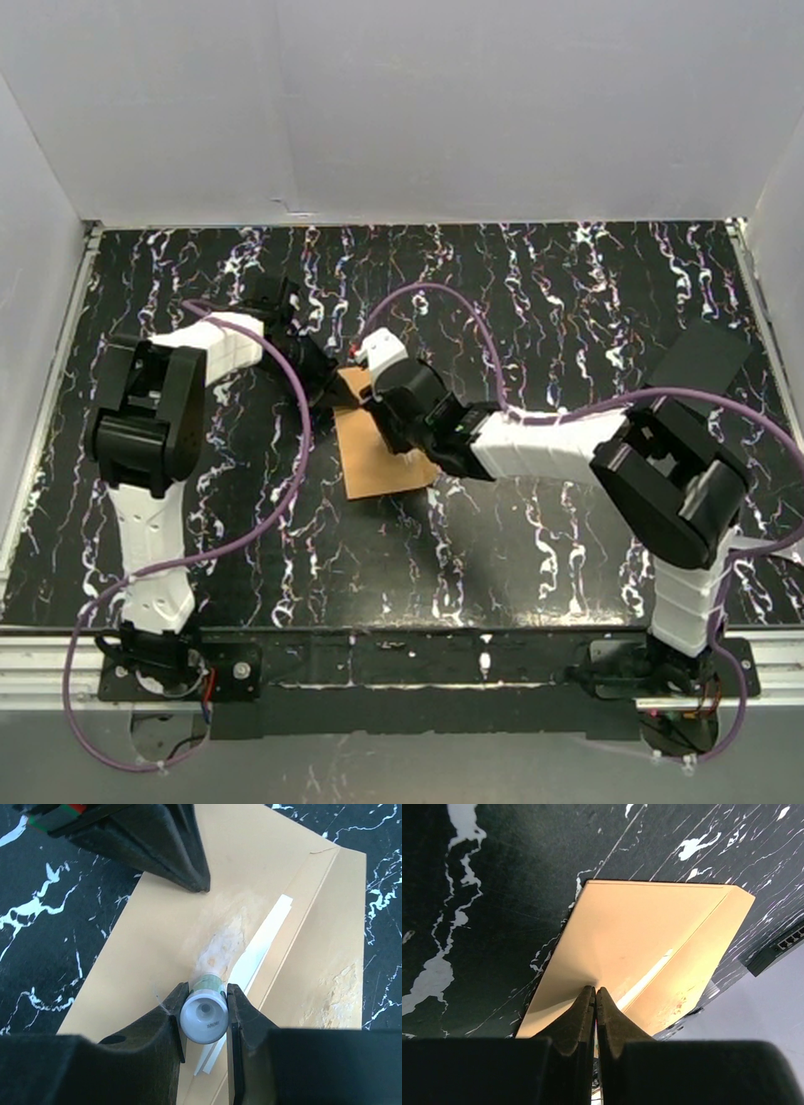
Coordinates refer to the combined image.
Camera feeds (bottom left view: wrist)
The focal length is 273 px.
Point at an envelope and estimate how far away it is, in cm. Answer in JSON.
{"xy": [162, 935], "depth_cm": 17.8}
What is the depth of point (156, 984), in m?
0.177
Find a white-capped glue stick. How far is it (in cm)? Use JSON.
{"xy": [204, 1016], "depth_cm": 11.4}
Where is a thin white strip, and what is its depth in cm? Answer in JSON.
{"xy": [261, 945], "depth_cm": 18.2}
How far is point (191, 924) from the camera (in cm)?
17.9
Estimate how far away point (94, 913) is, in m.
0.178
